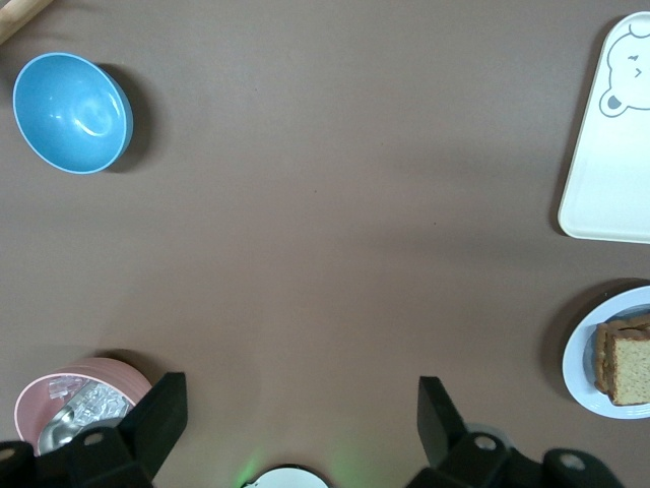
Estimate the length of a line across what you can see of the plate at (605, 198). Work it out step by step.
Real size ~ 24.2 cm
Edges: (604, 44), (604, 239)
Apparent size = 239 - 44 = 195 px
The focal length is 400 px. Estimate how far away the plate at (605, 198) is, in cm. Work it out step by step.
Distance from the camera = focal length * real size / apparent size = 400 * 24.2 / 195 = 49.6 cm
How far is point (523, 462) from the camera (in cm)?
10.6
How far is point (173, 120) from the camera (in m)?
0.508
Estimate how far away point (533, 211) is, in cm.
52.6
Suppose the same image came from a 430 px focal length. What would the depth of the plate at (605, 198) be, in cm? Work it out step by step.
Distance from the camera = focal length * real size / apparent size = 430 * 24.2 / 195 = 53.4 cm
